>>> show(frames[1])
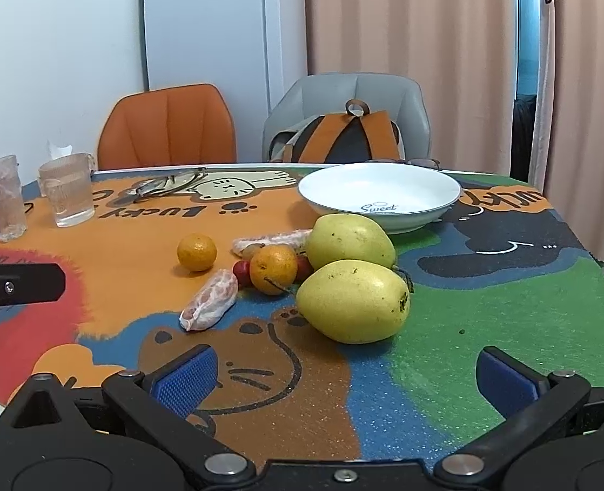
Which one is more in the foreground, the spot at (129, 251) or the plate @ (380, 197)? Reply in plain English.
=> Of the spot at (129, 251) and the plate @ (380, 197), the shallower in depth is the spot at (129, 251).
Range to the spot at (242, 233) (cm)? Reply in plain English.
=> The distance from the camera to the spot at (242, 233) is 46.5 centimetres.
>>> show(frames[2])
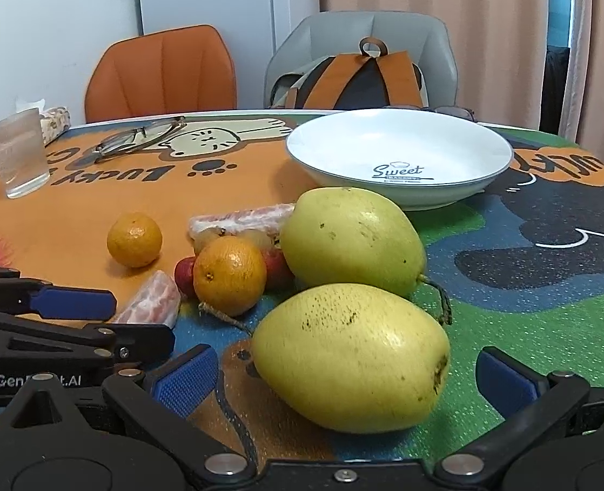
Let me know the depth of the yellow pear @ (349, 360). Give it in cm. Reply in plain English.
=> From the lens, the yellow pear @ (349, 360) is about 12.8 centimetres away.
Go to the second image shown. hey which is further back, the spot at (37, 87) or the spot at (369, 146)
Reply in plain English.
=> Ranking the spot at (37, 87) and the spot at (369, 146) by depth, the farther comes out as the spot at (37, 87).
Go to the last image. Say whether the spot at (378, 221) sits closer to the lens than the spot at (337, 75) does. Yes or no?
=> yes
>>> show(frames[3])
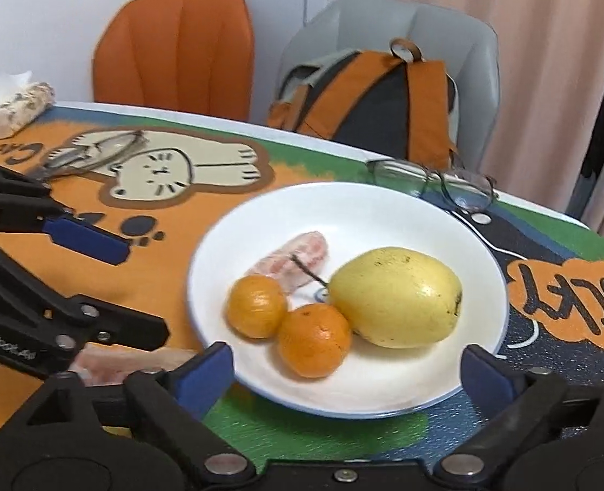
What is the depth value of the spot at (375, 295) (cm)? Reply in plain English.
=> The estimated depth of the spot at (375, 295) from the camera is 20.9 centimetres.
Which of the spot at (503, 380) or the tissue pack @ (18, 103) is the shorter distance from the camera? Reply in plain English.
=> Comparing how far the spot at (503, 380) and the tissue pack @ (18, 103) are from the camera, the nearer is the spot at (503, 380).
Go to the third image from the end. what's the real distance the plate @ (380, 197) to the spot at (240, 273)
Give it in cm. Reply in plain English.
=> Measured point to point, the plate @ (380, 197) and the spot at (240, 273) are 25.0 centimetres apart.
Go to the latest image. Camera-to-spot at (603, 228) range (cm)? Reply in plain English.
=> The spot at (603, 228) lies at roughly 122.0 centimetres from the camera.
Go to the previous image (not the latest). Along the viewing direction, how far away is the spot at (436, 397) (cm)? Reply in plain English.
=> From where the picture was taken, the spot at (436, 397) is about 13.2 centimetres away.
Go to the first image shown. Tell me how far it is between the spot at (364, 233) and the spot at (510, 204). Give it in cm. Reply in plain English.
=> The spot at (364, 233) and the spot at (510, 204) are 30.0 centimetres apart.
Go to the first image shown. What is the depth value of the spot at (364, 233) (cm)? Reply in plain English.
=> From the lens, the spot at (364, 233) is about 32.4 centimetres away.
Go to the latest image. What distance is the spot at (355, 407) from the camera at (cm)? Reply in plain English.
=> The camera depth at the spot at (355, 407) is 17.9 centimetres.
